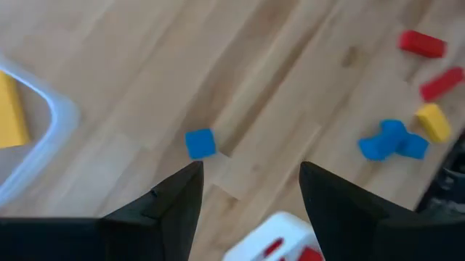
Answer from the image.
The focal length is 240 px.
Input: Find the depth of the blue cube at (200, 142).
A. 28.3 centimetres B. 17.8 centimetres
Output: A
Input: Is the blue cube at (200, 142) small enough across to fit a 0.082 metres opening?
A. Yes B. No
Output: A
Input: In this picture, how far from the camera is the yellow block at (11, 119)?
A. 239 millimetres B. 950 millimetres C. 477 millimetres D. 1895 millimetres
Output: A
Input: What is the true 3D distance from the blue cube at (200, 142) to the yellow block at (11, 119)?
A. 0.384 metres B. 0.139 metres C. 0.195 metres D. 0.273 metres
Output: C
